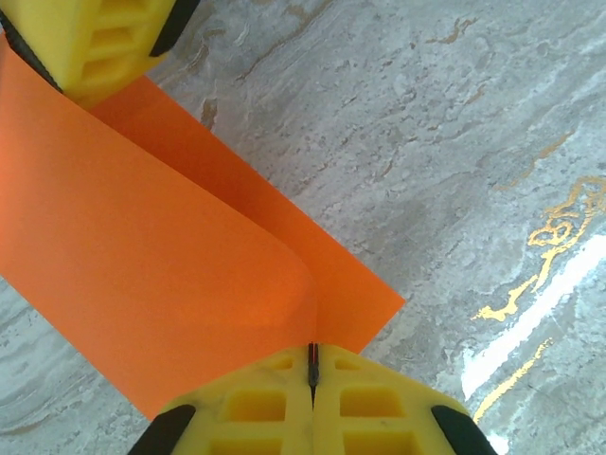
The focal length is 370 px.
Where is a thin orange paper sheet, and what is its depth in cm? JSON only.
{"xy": [161, 280], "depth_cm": 12.9}
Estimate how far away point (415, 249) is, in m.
0.119
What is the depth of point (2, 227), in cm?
13.6
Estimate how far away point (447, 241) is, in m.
0.118
